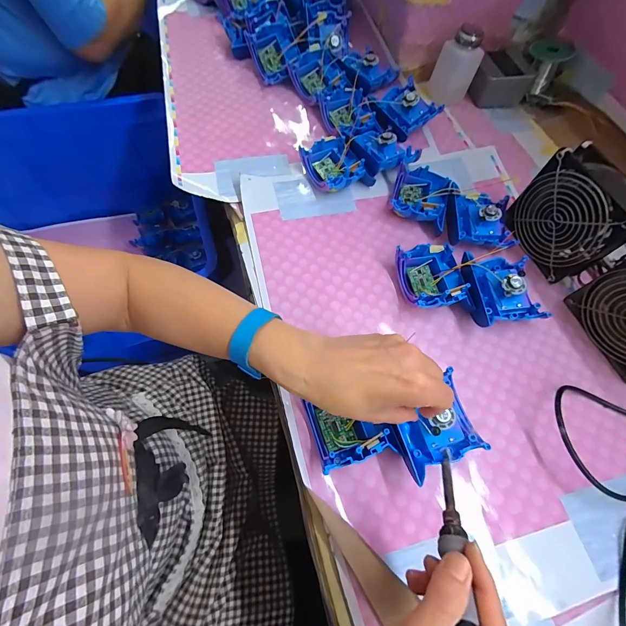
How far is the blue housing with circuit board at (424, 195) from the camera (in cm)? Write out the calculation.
Edges: (394, 185), (446, 210)
Actual span ≈ 8.1 cm
Span in the image = √((446 − 394)² + (210 − 185)²) = 58 px
Focal length ≈ 320 px
Depth = focal length × actual span ÷ span in the image = 320 × 8.1 ÷ 58 = 44.7 cm
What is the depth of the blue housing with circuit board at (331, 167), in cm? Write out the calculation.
Edges: (308, 182), (363, 159)
Actual span ≈ 8.5 cm
Span in the image = √((363 − 308)² + (182 − 159)²) = 60 px
Depth = focal length × actual span ÷ span in the image = 320 × 8.5 ÷ 60 = 45.3 cm
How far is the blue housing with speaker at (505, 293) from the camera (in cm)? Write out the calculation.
Edges: (461, 304), (540, 304)
Actual span ≈ 9.6 cm
Span in the image = 540 − 461 = 79 px
Depth = focal length × actual span ÷ span in the image = 320 × 9.6 ÷ 79 = 38.9 cm
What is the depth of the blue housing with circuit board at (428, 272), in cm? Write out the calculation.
Edges: (399, 284), (469, 284)
Actual span ≈ 8.7 cm
Span in the image = 469 − 399 = 70 px
Depth = focal length × actual span ÷ span in the image = 320 × 8.7 ÷ 70 = 39.8 cm
